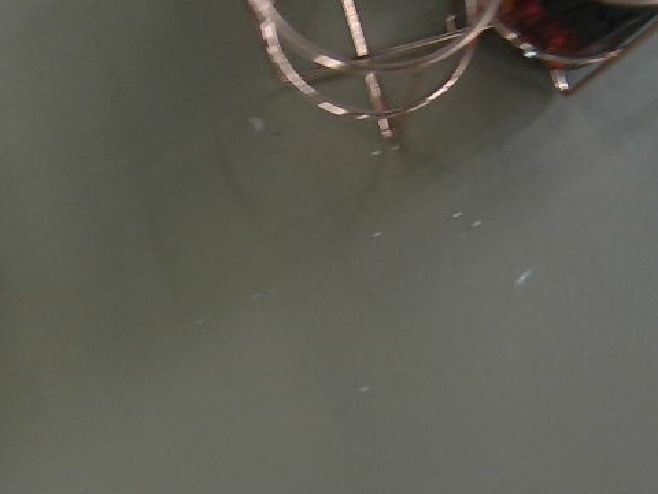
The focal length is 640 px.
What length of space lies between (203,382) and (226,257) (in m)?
0.07

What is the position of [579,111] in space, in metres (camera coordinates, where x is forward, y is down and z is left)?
(0.328, -0.068, -0.127)

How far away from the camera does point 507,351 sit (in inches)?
12.61

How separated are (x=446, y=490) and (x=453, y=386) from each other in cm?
5.2

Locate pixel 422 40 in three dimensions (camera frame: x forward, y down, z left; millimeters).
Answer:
(330, -105, -48)

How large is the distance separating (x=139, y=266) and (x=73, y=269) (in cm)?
3.4

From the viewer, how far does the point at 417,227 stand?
12.82 inches

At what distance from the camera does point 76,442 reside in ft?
1.06

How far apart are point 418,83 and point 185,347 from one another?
180mm

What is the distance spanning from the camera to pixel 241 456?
1.045ft

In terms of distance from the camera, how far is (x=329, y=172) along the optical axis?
328mm

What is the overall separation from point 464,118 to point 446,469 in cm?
17.7

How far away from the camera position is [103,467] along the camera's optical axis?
12.64 inches

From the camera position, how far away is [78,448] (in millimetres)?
322

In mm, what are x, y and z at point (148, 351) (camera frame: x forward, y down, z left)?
(324, 54, 92)

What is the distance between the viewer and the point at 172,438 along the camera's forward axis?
1.051 feet

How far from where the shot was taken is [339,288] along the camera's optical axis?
0.32 meters
